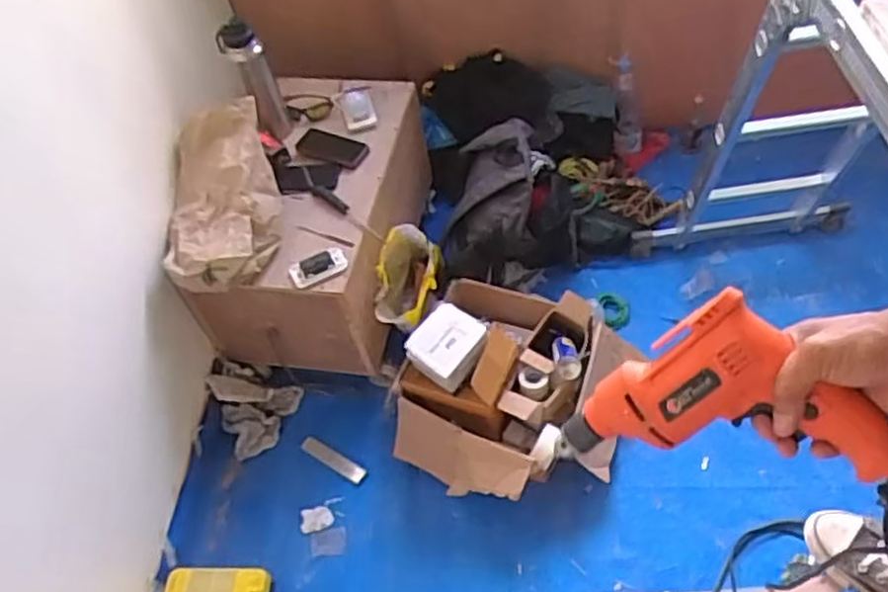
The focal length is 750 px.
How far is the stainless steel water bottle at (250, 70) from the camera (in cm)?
168.5
